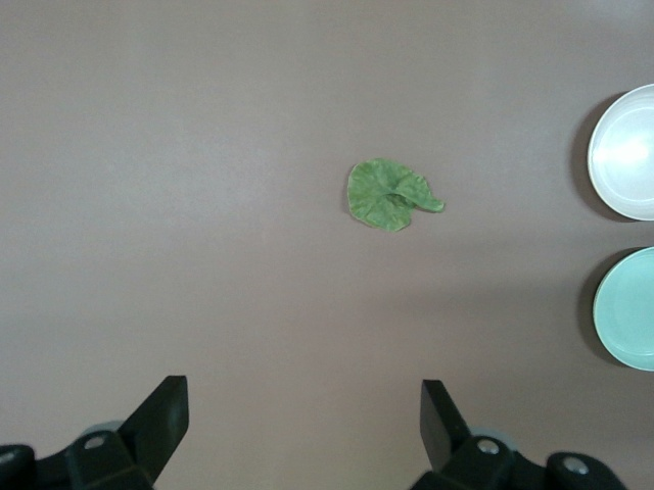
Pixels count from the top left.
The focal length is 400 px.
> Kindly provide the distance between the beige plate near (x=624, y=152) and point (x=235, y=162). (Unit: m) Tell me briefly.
Around 0.588m, point to point.
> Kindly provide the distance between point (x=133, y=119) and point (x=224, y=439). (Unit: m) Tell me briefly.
Around 0.531m, point to point.
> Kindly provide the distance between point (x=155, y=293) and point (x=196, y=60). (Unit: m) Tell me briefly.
Around 0.363m, point to point.
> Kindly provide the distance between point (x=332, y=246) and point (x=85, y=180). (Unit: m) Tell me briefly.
Around 0.397m, point to point.
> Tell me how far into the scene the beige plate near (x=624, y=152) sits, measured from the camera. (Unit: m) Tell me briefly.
It's 0.590m away.
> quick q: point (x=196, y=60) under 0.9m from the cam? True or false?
true
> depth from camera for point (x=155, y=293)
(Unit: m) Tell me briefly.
0.628m, roughly.
